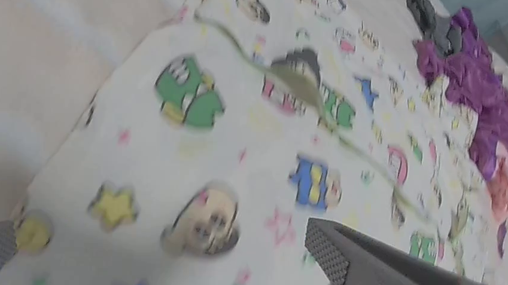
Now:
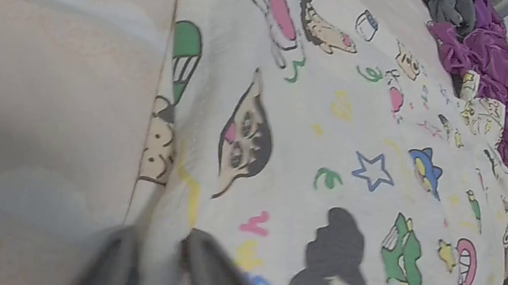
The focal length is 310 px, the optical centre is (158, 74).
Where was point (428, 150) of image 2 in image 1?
[368, 81]
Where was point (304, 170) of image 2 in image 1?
[264, 24]
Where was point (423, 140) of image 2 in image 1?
[365, 75]
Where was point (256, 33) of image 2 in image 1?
out of view
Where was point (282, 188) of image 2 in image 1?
[250, 22]
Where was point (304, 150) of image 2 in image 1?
[266, 19]
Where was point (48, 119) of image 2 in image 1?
out of view
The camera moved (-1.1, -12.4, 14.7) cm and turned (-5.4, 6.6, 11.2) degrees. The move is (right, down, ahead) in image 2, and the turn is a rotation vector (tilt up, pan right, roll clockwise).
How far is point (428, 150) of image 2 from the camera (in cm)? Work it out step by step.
Same point in image 1: (368, 81)
Lens distortion: too large to triangulate
Depth ≈ 18.6 cm
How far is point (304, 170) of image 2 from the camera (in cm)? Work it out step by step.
Same point in image 1: (264, 24)
Lens distortion: too large to triangulate
Depth ≈ 11.9 cm
